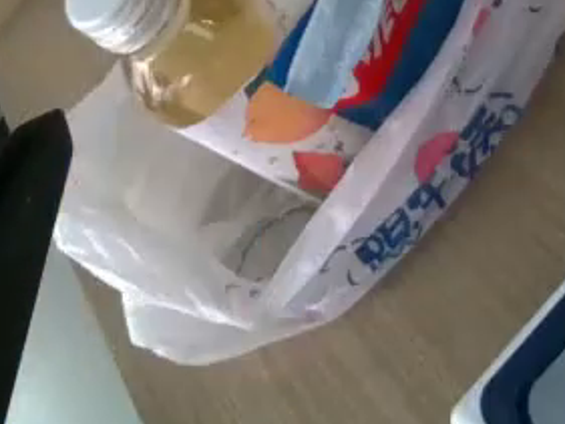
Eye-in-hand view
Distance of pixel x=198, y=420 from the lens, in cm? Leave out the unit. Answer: 37.0
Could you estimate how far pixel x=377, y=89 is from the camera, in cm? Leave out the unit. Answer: 25.1
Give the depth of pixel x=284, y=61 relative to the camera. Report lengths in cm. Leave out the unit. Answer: 24.2
